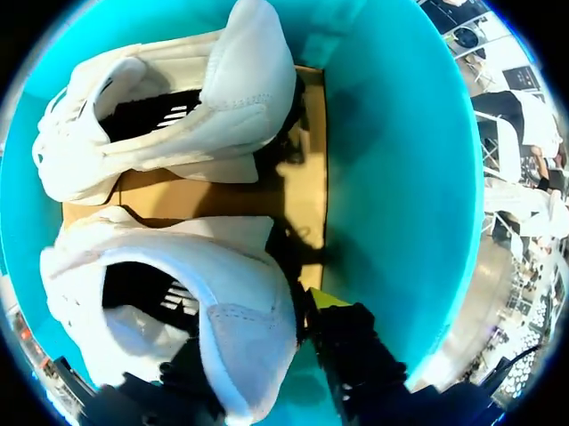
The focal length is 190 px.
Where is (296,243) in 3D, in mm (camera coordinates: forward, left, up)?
(167, -10, -27)

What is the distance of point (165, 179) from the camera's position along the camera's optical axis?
14.5 centimetres

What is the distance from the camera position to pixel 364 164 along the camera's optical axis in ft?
0.346

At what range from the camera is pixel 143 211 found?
144mm

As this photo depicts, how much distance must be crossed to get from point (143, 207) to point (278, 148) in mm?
139

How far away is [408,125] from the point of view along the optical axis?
0.211 feet

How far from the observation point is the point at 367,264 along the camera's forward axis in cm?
10.2

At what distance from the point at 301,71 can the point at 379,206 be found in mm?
155

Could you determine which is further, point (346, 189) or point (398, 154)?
point (346, 189)

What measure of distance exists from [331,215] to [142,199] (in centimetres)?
17.8

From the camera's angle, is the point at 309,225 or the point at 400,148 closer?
the point at 400,148

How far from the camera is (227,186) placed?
0.154 meters

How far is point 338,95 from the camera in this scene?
0.426 ft

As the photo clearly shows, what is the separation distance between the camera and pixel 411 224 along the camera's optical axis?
0.068 m

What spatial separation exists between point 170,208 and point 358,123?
0.546 ft

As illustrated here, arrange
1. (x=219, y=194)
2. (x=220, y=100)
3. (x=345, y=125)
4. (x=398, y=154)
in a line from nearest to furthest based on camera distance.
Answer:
(x=220, y=100) < (x=398, y=154) < (x=345, y=125) < (x=219, y=194)

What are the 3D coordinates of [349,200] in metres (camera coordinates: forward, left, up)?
(0.128, -0.046, 0.009)

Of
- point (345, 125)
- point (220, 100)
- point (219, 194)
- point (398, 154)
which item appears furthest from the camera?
point (219, 194)

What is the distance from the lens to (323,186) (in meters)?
0.166

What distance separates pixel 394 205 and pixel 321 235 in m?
0.095

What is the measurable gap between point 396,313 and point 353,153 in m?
0.102

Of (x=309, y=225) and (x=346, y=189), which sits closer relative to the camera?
(x=346, y=189)

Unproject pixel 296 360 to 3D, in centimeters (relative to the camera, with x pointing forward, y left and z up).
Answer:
(13.3, -1.2, -13.4)
